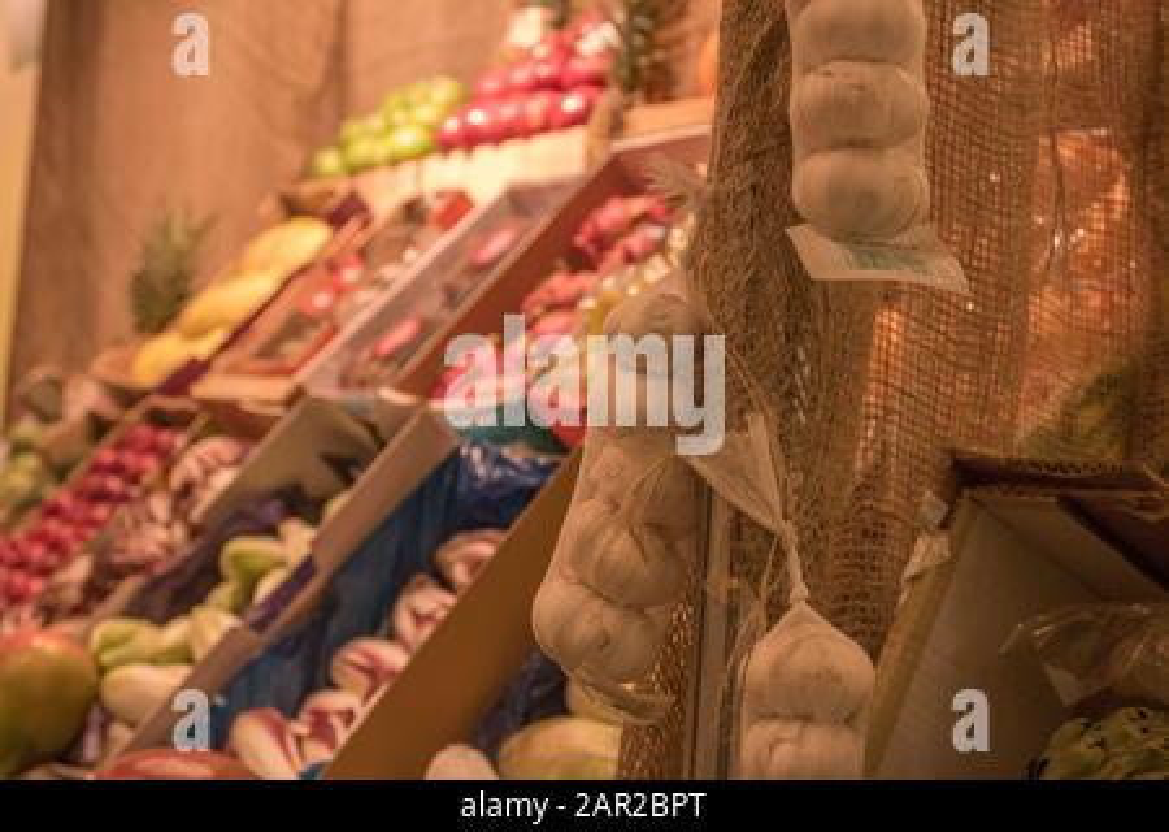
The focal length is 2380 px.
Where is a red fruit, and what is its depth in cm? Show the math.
Position in the image: (175, 768)
Edges: (94, 776), (258, 778)
Apparent size = √((258 − 94)² + (778 − 776)²) = 164 px
True size ≈ 10.9 cm
Depth = focal length × true size ÷ apparent size = 2380 × 10.9 ÷ 164 = 158.2 cm
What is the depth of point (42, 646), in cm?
187.8
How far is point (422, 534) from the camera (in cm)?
173.5
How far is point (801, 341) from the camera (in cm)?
110.6
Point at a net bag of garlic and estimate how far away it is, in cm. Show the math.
Position in the image: (627, 536)
Edges: (606, 703), (658, 292)
Apparent size = √((658 − 606)² + (703 − 292)²) = 414 px
True size ≈ 18.1 cm
Depth = focal length × true size ÷ apparent size = 2380 × 18.1 ÷ 414 = 104.1 cm
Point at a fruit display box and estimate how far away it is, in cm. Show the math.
Position in the image: (331, 536)
Edges: (136, 750), (416, 412)
Apparent size = √((416 − 136)² + (750 − 412)²) = 439 px
True size ≈ 31.8 cm
Depth = focal length × true size ÷ apparent size = 2380 × 31.8 ÷ 439 = 172.4 cm
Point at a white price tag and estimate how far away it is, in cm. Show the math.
Position in the image: (881, 261)
Edges: (796, 250), (965, 274)
Apparent size = √((965 − 796)² + (274 − 250)²) = 171 px
True size ≈ 7.1 cm
Depth = focal length × true size ÷ apparent size = 2380 × 7.1 ÷ 171 = 98.8 cm
